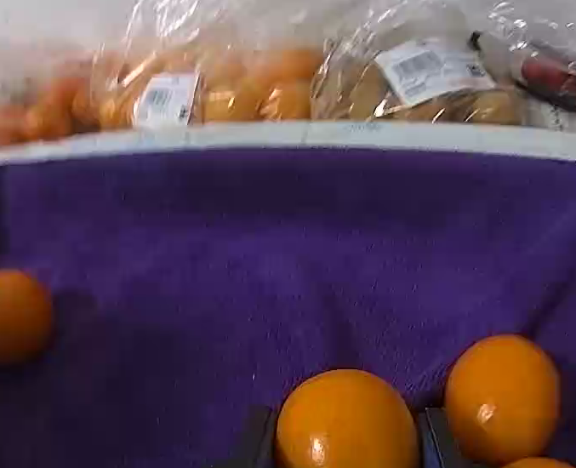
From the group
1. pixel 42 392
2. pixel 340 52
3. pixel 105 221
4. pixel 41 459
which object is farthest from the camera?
pixel 340 52

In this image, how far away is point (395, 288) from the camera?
179mm

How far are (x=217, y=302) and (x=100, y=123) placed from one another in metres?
0.22

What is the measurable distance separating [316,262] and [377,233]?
2.6 cm

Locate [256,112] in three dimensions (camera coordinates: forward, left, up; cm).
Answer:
(27.5, 1.7, 6.5)

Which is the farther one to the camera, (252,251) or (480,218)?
(252,251)

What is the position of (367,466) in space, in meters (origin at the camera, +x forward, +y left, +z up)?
(0.095, -0.015, -0.045)

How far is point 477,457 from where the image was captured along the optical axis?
4.46 inches

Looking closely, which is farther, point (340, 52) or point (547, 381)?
point (340, 52)

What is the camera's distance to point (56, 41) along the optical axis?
1.280ft

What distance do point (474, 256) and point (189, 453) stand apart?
0.12 metres

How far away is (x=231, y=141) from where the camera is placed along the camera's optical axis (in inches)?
9.05

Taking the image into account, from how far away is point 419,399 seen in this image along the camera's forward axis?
14.0 cm

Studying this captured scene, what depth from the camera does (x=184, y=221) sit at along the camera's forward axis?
0.23 metres

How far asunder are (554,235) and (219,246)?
0.13 m

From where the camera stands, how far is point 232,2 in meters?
0.32

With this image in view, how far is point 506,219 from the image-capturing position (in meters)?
0.17

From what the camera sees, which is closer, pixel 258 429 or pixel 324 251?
pixel 258 429

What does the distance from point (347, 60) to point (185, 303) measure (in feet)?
0.51

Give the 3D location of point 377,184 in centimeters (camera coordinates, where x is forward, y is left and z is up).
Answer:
(19.6, -3.3, 1.9)

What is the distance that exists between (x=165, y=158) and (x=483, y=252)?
0.14 meters

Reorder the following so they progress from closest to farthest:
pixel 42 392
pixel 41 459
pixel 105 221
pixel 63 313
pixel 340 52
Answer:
pixel 41 459 < pixel 42 392 < pixel 63 313 < pixel 105 221 < pixel 340 52

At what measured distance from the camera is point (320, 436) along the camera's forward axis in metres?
0.10
